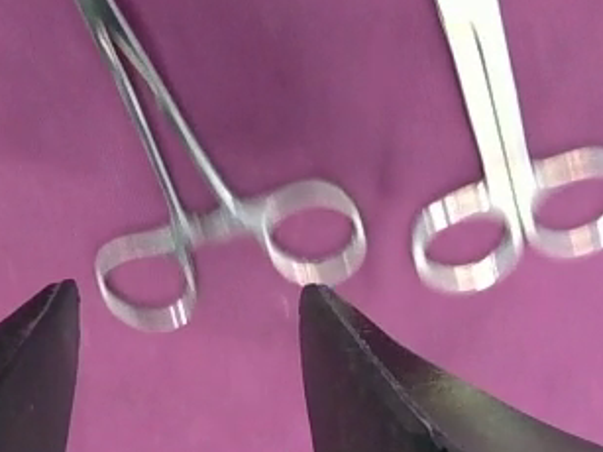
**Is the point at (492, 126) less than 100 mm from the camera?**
Nope

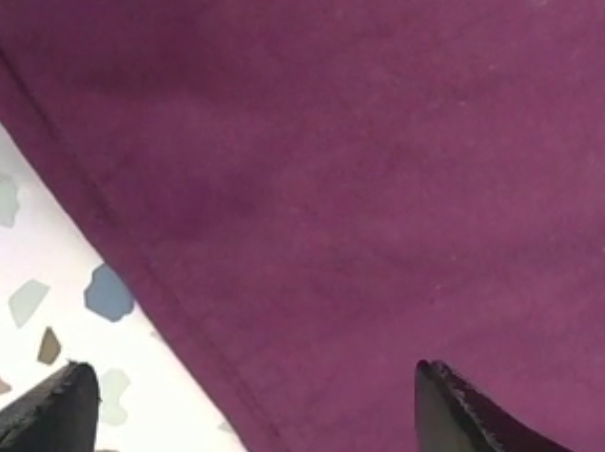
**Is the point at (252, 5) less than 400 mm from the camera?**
Yep

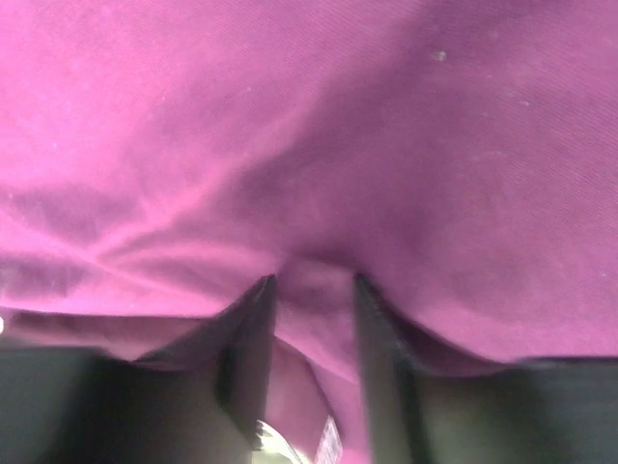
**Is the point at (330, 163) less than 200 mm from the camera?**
Yep

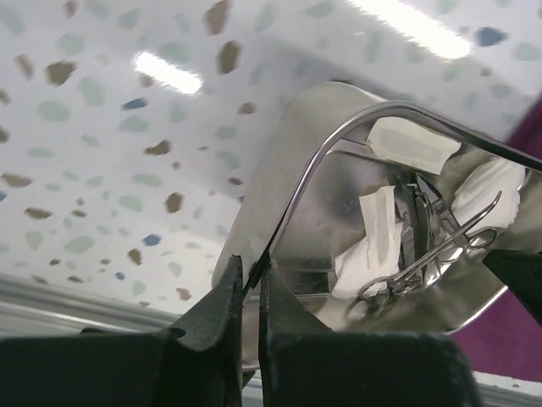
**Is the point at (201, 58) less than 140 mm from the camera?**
Nope

